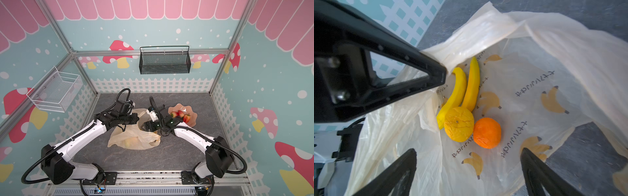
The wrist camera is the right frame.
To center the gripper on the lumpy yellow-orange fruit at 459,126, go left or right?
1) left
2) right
1
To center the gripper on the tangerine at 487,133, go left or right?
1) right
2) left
1
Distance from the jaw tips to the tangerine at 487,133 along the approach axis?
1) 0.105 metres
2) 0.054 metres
1
